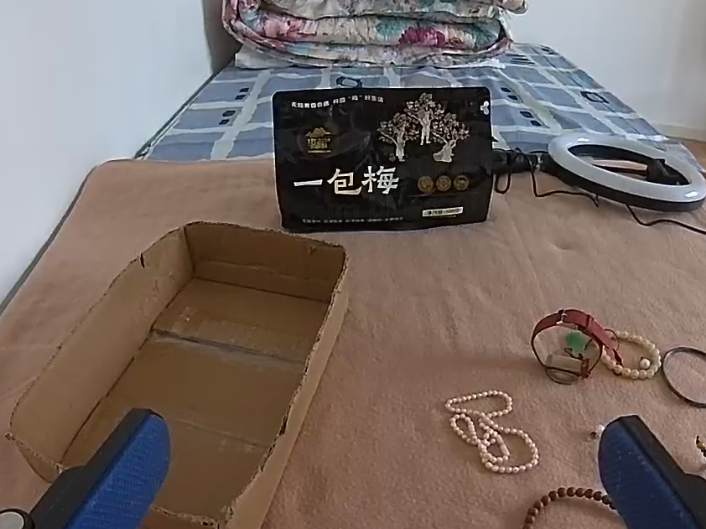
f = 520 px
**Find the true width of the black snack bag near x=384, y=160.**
154 mm

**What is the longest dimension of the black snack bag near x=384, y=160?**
238 mm

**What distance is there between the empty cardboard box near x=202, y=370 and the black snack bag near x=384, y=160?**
292 mm

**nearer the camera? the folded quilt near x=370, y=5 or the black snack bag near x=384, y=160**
the black snack bag

